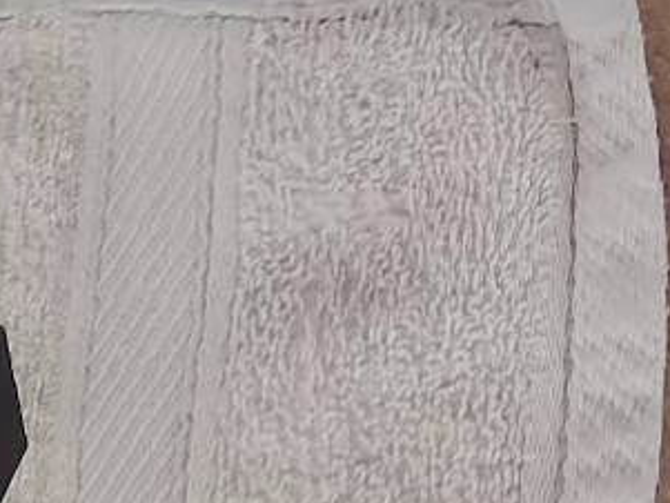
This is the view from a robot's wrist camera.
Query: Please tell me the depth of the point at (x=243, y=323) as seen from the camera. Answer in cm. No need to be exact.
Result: 19cm
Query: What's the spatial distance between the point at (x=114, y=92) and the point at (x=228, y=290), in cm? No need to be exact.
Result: 4cm
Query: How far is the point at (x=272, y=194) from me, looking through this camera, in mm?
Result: 187mm
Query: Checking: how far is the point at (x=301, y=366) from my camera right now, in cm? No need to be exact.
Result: 18cm
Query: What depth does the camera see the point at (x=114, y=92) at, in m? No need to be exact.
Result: 0.19m
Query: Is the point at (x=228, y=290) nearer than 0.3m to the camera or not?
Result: yep
